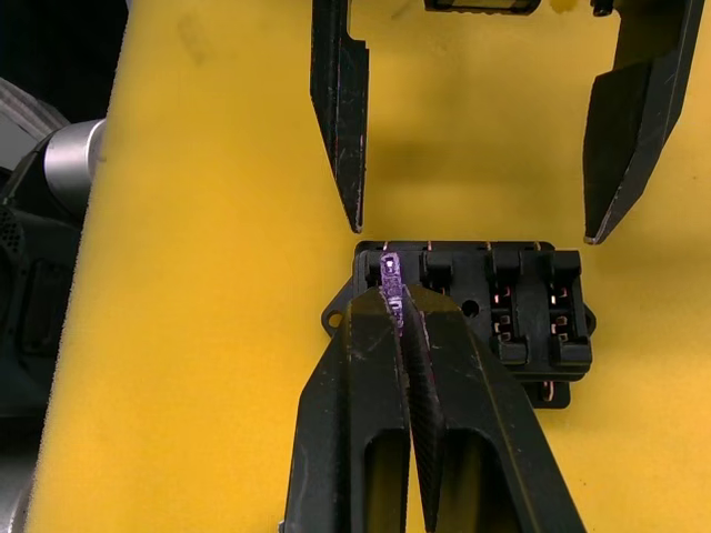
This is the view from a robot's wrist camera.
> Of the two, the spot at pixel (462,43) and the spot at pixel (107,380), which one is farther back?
Comparing how far the spot at pixel (462,43) and the spot at pixel (107,380) are from the camera, the farther is the spot at pixel (462,43).
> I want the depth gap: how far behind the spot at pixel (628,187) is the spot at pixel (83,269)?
The spot at pixel (83,269) is farther from the camera than the spot at pixel (628,187) by 3.1 cm.
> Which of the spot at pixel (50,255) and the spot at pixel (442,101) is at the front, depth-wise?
Out of the spot at pixel (50,255) and the spot at pixel (442,101), closest to the camera is the spot at pixel (442,101).
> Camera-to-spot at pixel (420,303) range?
The camera is separated from the spot at pixel (420,303) by 8.6 cm.
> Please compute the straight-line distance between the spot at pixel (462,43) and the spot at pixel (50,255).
Measured point to point, the spot at pixel (462,43) and the spot at pixel (50,255) are 26.6 cm apart.
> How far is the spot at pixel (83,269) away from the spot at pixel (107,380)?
A straight line from the spot at pixel (83,269) to the spot at pixel (107,380) would be 4.0 cm long.
